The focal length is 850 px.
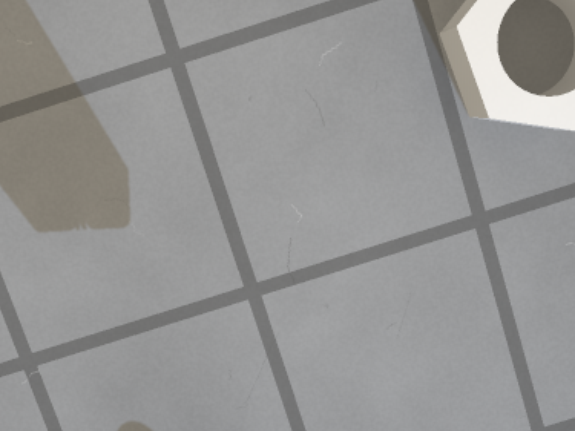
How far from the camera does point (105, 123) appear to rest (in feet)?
0.593

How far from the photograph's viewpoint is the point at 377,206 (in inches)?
7.25

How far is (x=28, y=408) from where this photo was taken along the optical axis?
0.618 ft

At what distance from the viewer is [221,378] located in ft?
0.618

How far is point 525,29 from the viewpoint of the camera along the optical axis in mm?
180

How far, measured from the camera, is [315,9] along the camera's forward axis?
0.179 m

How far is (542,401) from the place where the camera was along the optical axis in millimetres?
191

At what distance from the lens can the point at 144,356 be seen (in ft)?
0.615

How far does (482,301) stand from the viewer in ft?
0.615
